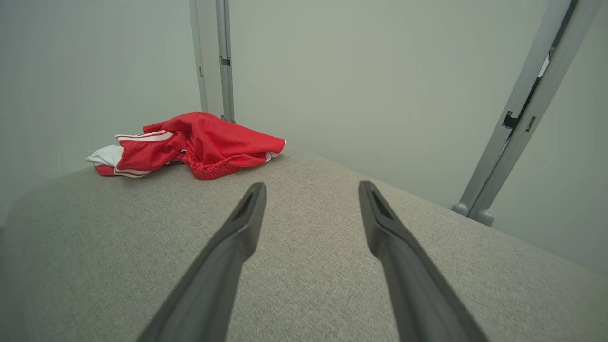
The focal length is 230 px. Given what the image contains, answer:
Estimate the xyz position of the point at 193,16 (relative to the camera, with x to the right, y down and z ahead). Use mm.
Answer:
(-365, -505, 757)

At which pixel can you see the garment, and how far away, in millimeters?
(209, 137), 382 millimeters

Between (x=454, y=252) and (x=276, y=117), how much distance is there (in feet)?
2.353

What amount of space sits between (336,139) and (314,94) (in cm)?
15.9

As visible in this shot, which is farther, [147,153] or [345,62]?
[345,62]

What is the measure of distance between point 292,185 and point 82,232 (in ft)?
0.888

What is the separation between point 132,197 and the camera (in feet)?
1.057

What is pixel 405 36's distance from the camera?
0.557 metres

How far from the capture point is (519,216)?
1.832ft

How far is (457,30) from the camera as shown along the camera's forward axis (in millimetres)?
500

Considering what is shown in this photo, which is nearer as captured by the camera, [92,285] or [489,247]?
[92,285]

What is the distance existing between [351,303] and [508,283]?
185 millimetres

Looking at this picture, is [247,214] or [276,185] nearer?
[247,214]

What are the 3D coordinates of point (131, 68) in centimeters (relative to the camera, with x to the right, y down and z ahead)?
(-48.9, -28.7, 64.8)

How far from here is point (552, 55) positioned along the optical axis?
16.95 inches

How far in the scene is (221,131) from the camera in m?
0.395

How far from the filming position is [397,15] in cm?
55.1

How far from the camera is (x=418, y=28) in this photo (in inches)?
21.18
